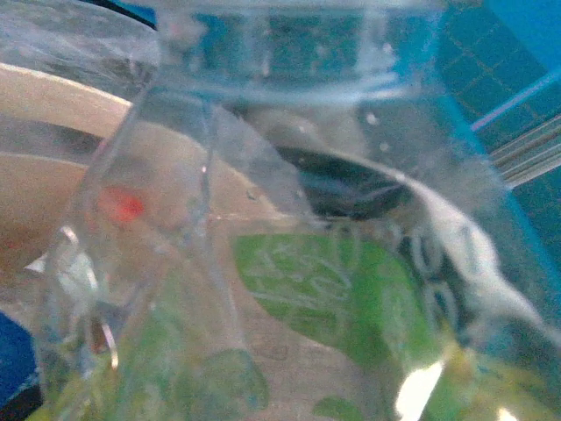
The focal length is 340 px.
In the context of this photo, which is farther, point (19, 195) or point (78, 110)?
point (19, 195)

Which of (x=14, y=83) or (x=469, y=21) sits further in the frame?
(x=469, y=21)

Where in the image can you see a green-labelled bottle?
(307, 288)

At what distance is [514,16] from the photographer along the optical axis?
27.8cm

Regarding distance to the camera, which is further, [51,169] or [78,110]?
[51,169]

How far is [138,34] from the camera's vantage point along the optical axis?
151mm

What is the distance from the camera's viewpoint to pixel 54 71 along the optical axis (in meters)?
0.141

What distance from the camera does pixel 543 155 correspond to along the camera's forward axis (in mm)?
391

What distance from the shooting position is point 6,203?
0.600ft

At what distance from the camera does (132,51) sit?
0.152 metres

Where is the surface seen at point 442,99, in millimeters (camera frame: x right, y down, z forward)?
(164, -117, 349)

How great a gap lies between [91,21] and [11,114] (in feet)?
0.175

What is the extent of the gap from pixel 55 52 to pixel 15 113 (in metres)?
0.033

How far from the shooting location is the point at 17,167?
0.173 m

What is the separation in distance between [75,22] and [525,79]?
0.381 m

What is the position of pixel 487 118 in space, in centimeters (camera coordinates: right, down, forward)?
(22.7, -10.5, 37.5)

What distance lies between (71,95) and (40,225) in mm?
86

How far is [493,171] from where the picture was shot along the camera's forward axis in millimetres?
426
